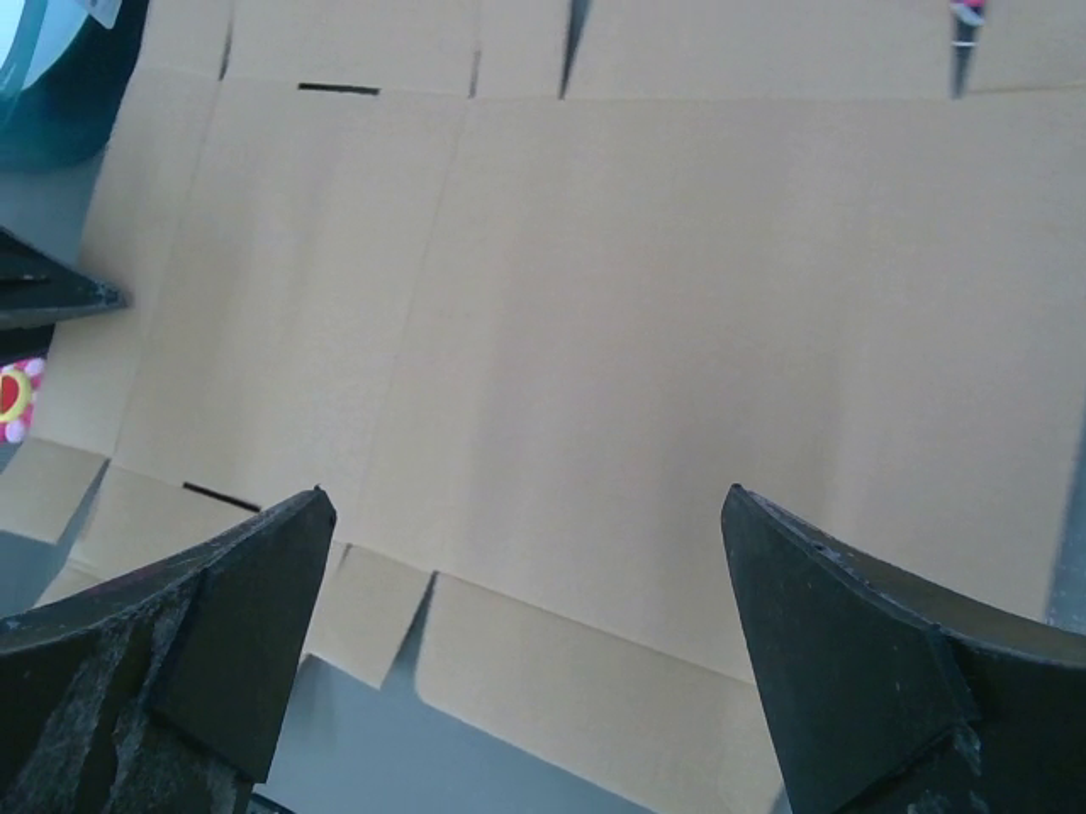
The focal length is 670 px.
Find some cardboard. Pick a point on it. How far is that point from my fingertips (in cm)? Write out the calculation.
Where the fingertips would meet: pixel (526, 503), depth ≈ 14.9 cm
Cardboard: pixel (669, 733), depth ≈ 27.3 cm
Forward = object depth - fingertip depth = 27.3 - 14.9 = 12.4 cm
Right of the fingertips ≈ 5.6 cm
Down from the fingertips ≈ 11.3 cm
Total distance = √(forward² + right² + down²) = √(12.4² + 5.6² + 11.3²) = 17.7 cm
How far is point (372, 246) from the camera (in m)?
0.39
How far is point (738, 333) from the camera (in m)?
0.29
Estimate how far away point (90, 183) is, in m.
0.52
